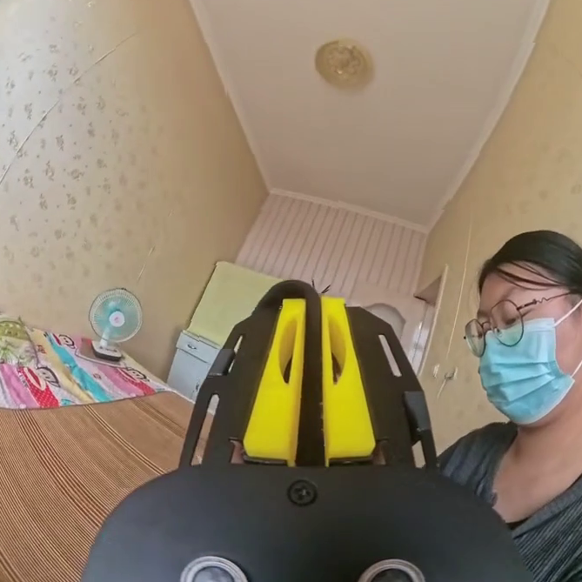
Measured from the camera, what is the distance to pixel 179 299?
2624 mm

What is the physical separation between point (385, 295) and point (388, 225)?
1.006 metres

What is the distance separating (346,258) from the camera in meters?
3.124

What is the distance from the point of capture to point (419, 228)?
3.074 meters

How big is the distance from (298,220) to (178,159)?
1851 mm

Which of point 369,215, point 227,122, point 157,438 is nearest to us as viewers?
point 157,438

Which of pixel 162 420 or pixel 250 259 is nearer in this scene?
pixel 162 420

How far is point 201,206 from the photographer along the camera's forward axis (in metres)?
2.508

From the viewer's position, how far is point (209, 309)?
2.864 metres

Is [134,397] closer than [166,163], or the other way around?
[134,397]

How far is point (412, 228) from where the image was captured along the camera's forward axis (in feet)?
10.150

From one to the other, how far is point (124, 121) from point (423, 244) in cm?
354.7

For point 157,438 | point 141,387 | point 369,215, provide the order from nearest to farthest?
point 157,438
point 141,387
point 369,215

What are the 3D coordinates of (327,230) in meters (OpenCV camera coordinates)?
(0.495, -0.827, 3.285)

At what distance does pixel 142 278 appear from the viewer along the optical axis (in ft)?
6.836

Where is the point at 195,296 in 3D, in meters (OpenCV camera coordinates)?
(-1.159, 0.056, 2.855)

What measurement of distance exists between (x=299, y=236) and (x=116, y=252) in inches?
89.64

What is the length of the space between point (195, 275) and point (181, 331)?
0.685 meters

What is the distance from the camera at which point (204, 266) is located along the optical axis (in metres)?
2.865

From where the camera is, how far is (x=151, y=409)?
1.205m

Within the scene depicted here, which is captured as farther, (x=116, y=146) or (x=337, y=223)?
(x=337, y=223)

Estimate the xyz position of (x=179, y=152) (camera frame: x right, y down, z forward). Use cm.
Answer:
(-105.7, -128.4, 196.8)

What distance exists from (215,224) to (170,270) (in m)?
0.786
